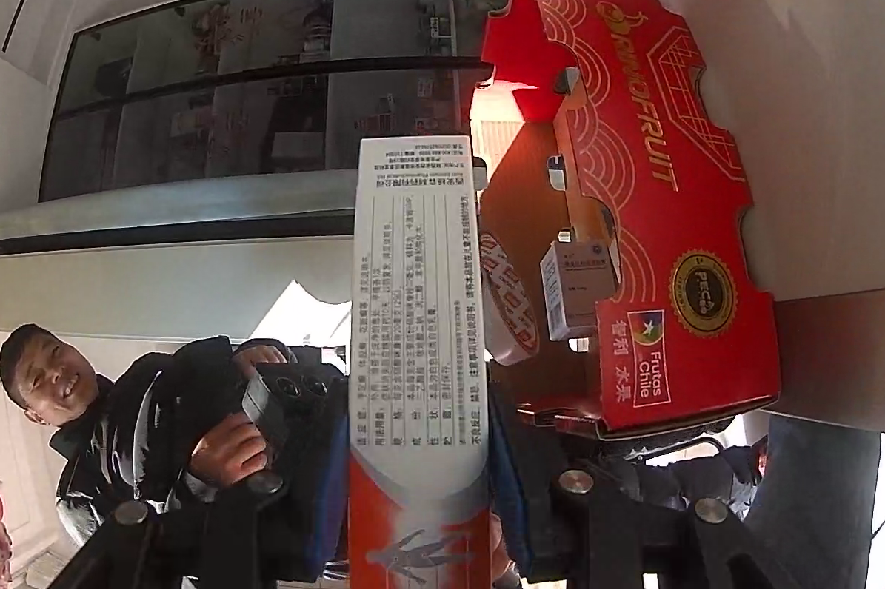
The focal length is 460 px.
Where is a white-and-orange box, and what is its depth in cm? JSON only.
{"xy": [419, 533], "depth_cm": 9.5}
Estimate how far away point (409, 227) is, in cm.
12.6
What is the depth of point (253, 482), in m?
0.077
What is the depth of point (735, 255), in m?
0.167
